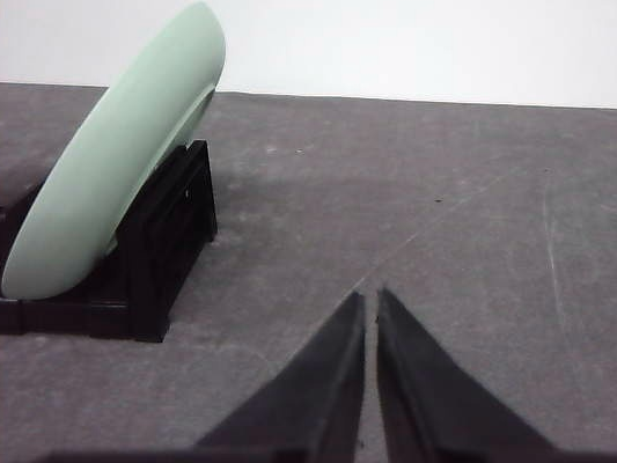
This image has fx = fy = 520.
Input: Estimate the real-world distance between the white plate at <147, 115> and the black rack at <124, 300>. Round it.
Output: 0.12 m.
Input: The white plate at <147, 115>, length end to end? Round it.
Output: 0.18 m.
Input: Could you estimate how far the black rack at <124, 300> is from the camera? Round it.
Output: 0.30 m.
